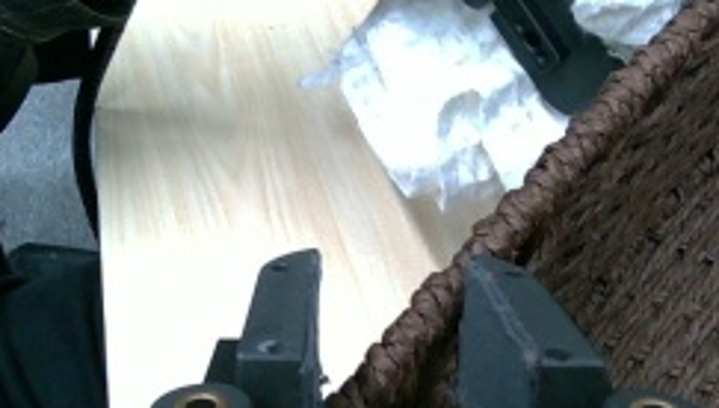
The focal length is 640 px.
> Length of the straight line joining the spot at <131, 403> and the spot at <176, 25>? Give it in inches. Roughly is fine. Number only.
10
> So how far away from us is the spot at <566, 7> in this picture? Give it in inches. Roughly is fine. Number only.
7
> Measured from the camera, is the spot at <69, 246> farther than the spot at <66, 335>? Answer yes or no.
yes
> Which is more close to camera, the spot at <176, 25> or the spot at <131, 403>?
spot at <131, 403>
